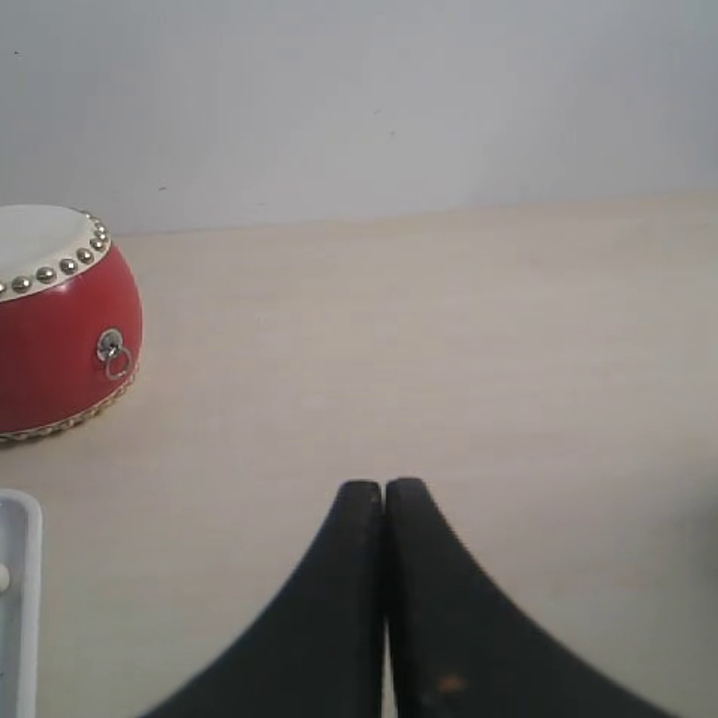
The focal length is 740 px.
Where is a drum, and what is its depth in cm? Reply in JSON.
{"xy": [14, 320], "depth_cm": 37.8}
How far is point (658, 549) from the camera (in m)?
0.345
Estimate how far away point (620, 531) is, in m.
0.354
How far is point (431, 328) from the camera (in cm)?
50.9
